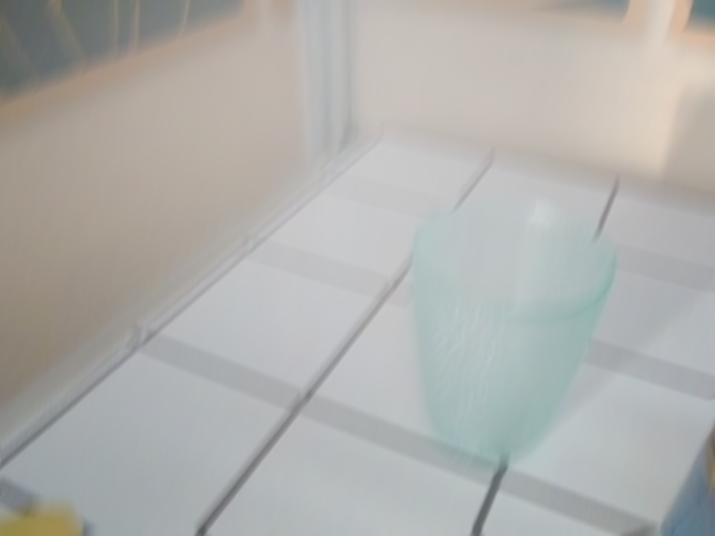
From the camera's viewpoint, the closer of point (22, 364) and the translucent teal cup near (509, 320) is the translucent teal cup near (509, 320).
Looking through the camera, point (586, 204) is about 18.5in away.
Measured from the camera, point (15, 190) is 13.7in away.
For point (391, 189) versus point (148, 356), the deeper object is point (391, 189).
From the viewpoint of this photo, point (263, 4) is 19.9in away.
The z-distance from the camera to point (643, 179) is 20.3in.
